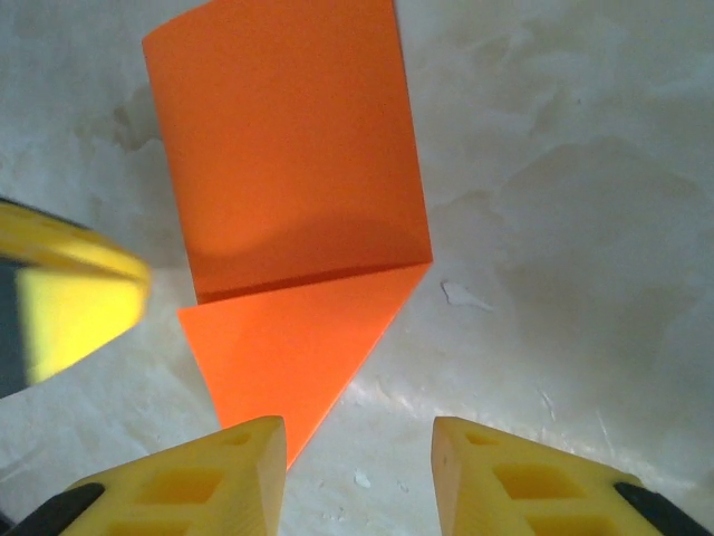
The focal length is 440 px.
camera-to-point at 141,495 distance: 0.06 m
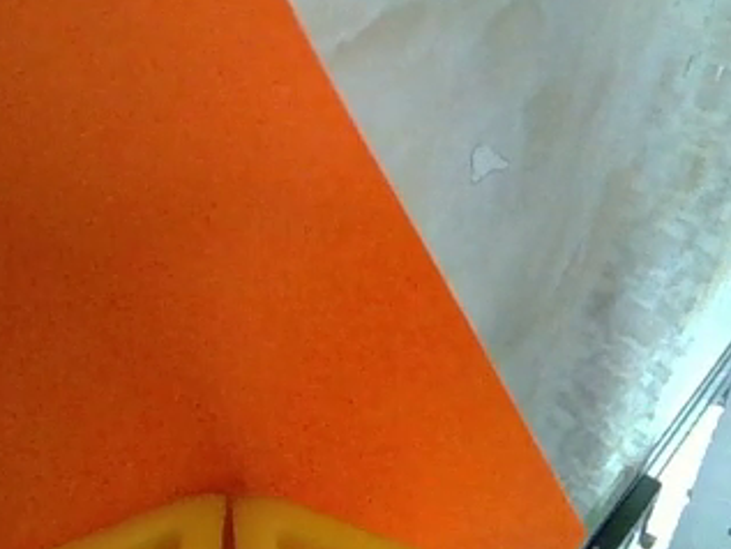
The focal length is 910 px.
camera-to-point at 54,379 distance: 0.08 m
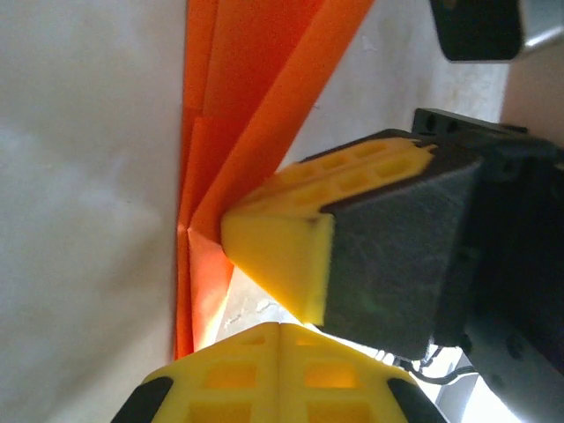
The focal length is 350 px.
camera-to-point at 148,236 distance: 0.09 m
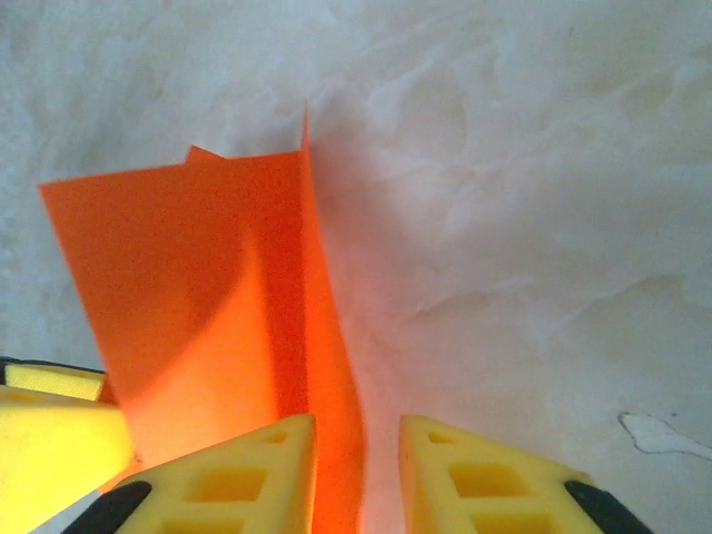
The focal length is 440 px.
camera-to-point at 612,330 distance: 0.09 m
